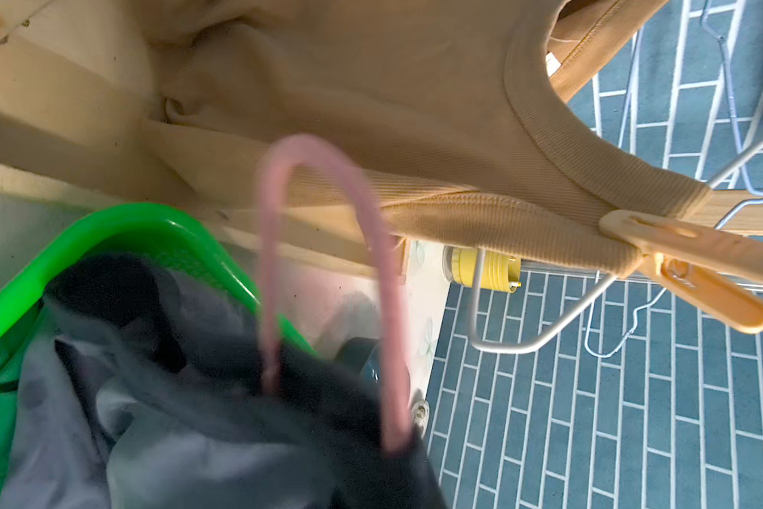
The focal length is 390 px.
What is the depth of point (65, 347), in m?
0.235
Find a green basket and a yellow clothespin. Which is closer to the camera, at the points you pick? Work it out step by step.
Green basket: at (151, 230), depth ≈ 28.5 cm
Yellow clothespin: at (691, 251), depth ≈ 12.8 cm
Compare the depths: 12.8 < 28.5
Closer to the camera: yellow clothespin
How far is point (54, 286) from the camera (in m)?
0.222
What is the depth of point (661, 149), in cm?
54.7
